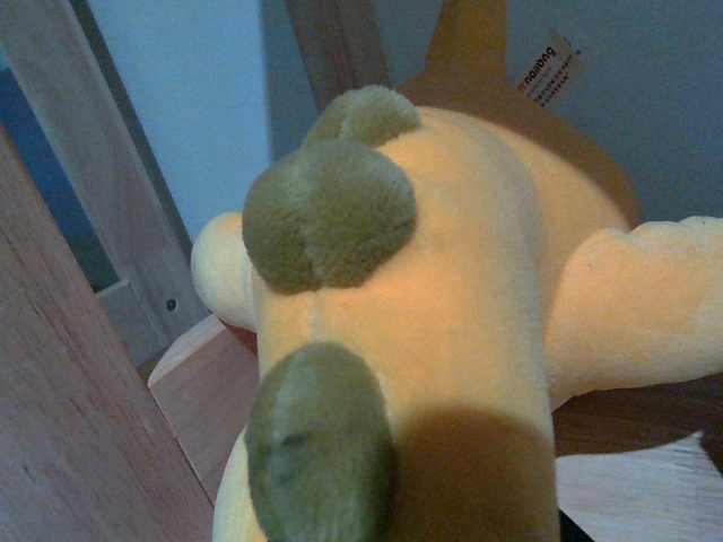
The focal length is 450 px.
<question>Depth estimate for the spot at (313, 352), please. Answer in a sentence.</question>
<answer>The estimated depth of the spot at (313, 352) from the camera is 6.2cm.</answer>
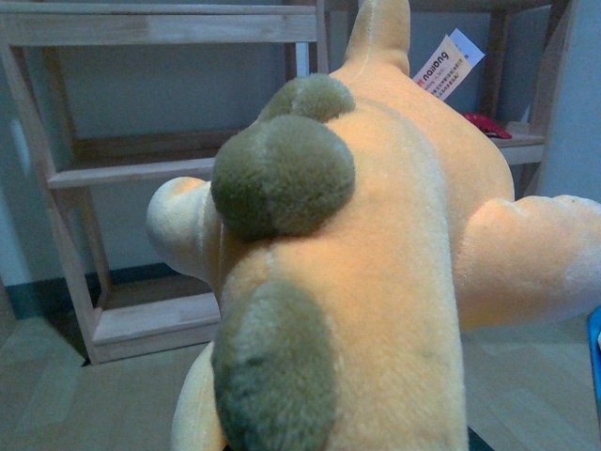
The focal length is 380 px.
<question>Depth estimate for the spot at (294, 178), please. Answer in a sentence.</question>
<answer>The estimated depth of the spot at (294, 178) from the camera is 6.1cm.</answer>
